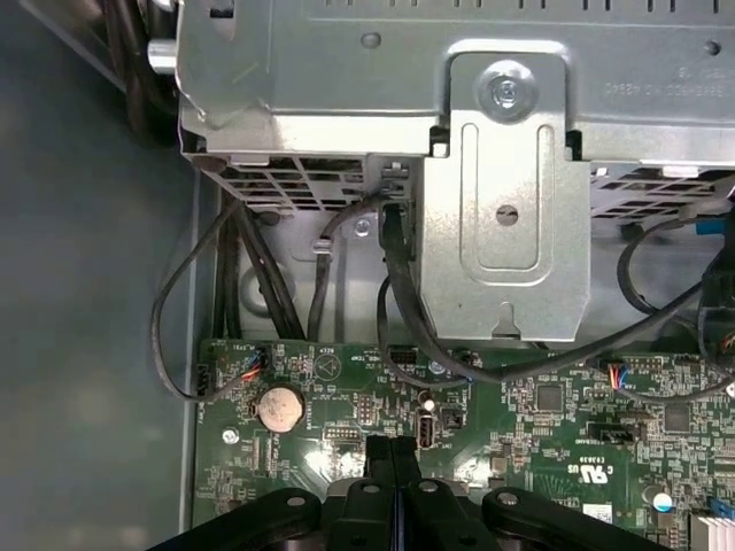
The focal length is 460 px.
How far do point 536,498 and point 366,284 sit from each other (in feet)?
0.45

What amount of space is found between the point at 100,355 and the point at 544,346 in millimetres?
181

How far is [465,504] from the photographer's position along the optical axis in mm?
109

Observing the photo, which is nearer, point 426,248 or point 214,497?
point 426,248

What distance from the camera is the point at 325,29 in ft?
0.44

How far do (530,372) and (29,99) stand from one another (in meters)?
0.20

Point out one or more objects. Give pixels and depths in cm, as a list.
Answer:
- grey drive-cage bracket (493,194): 13.1 cm

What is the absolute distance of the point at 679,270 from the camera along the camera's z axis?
0.22 metres

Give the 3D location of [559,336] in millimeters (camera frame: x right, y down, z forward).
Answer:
(55, 16, 129)

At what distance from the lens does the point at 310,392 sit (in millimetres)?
210

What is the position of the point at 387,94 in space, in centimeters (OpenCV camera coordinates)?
(0.7, -5.5, 13.4)

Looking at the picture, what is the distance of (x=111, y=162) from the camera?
0.14 metres

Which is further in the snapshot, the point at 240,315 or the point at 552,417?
the point at 240,315

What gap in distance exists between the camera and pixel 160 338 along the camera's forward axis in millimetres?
178

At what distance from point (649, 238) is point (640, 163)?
11.0 cm

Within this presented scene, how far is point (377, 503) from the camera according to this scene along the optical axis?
0.10 metres

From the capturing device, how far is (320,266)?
228 millimetres
